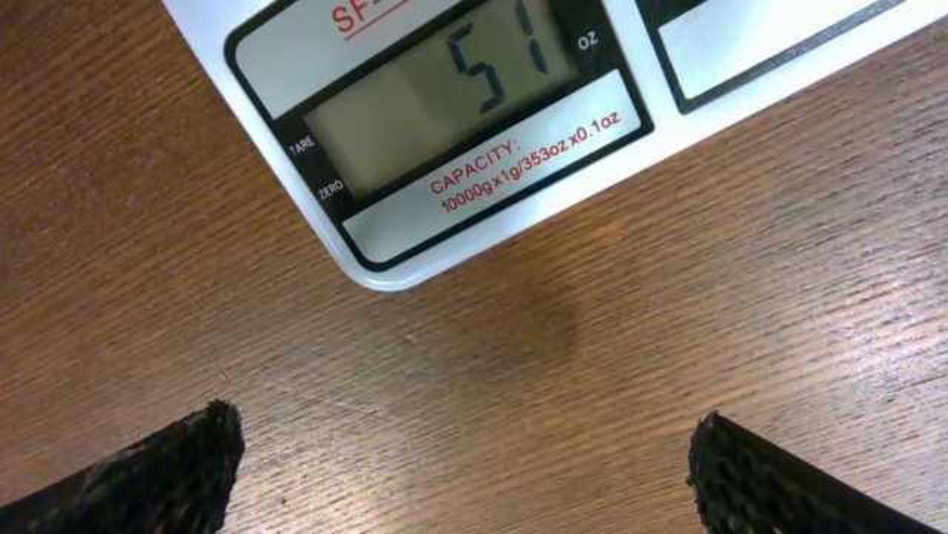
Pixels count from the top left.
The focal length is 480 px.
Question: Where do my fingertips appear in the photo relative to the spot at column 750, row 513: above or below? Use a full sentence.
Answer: In the photo, the fingertips are above the spot at column 750, row 513.

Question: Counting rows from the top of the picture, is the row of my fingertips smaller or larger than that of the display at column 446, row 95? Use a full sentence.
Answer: The row number is larger for the fingertips.

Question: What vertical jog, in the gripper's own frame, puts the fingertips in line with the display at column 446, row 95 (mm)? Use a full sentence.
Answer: The TCP, moving up or down in the gripper's frame to center on the display at column 446, row 95, needs to go 61 mm up.

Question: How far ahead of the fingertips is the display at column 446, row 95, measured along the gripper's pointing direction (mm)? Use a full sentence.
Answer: For the fingertips to be even with the display at column 446, row 95, the arm must advance 29 mm.

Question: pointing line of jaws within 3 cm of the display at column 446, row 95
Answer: no

